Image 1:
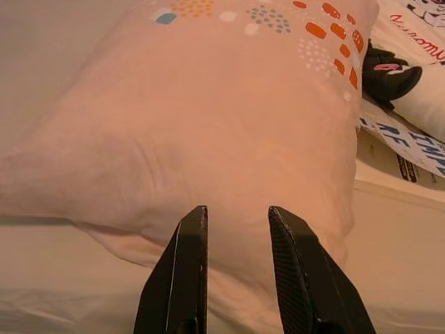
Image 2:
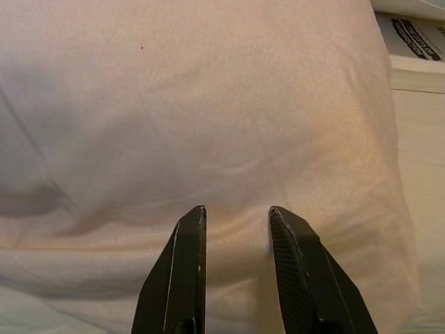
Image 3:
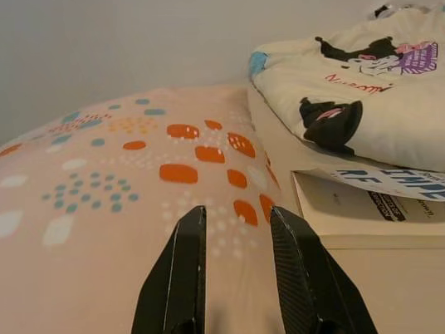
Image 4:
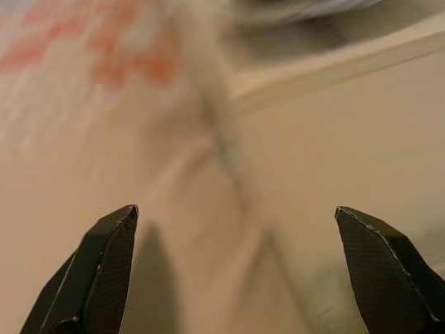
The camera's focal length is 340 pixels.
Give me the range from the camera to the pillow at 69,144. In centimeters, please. ~15.5 centimetres.
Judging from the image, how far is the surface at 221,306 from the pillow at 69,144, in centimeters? ~9.9 centimetres.
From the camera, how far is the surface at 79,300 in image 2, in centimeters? ~15.9 centimetres.
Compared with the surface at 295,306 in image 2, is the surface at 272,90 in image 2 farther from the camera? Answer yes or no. Yes.
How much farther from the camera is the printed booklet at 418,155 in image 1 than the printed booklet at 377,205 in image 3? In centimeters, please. 10.0 centimetres.
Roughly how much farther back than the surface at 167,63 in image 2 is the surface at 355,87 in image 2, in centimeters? ~2.1 centimetres.
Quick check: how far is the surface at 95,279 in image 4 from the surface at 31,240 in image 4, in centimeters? ~6.9 centimetres.
